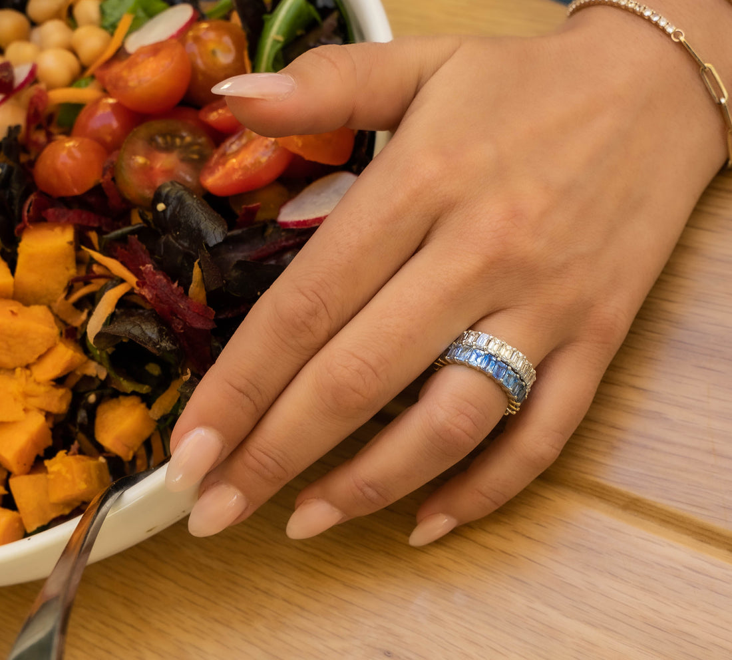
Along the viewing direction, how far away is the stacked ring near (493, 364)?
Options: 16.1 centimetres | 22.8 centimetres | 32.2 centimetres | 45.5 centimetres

22.8 centimetres

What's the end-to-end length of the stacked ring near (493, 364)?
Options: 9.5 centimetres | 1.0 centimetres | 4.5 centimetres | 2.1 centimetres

2.1 centimetres

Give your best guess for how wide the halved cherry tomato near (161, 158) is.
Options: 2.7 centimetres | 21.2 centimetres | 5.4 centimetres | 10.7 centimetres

2.7 centimetres

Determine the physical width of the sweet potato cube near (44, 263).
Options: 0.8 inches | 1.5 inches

0.8 inches

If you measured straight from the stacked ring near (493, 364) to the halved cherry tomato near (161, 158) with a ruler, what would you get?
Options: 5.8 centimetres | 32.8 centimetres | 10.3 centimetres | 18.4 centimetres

10.3 centimetres

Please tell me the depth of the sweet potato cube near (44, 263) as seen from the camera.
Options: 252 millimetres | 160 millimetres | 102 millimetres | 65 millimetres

252 millimetres

